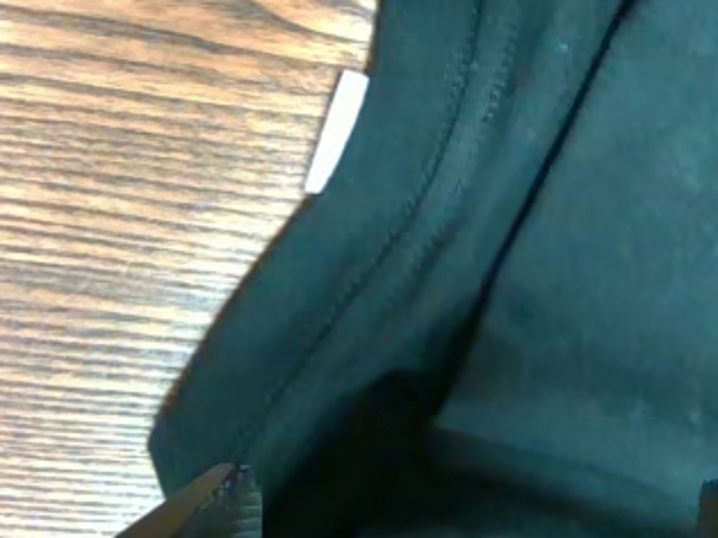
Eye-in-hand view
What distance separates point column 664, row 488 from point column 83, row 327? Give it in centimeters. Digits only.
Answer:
13.9
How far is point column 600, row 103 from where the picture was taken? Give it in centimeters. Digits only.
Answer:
14.6
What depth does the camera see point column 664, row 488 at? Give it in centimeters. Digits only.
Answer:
17.2
